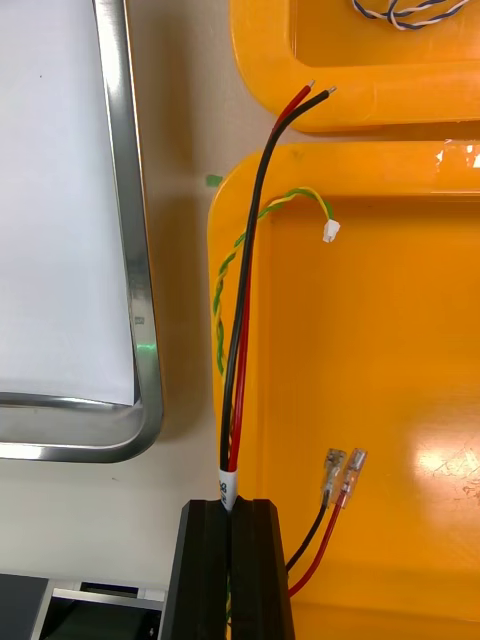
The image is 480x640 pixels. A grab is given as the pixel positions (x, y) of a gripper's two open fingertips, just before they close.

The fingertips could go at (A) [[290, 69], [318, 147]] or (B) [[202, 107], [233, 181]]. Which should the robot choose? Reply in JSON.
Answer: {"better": "A", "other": "misses"}

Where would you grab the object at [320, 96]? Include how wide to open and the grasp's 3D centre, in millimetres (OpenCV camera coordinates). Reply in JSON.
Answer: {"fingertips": [[286, 60], [314, 160]], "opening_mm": 27, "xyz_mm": [20, -59, 111]}

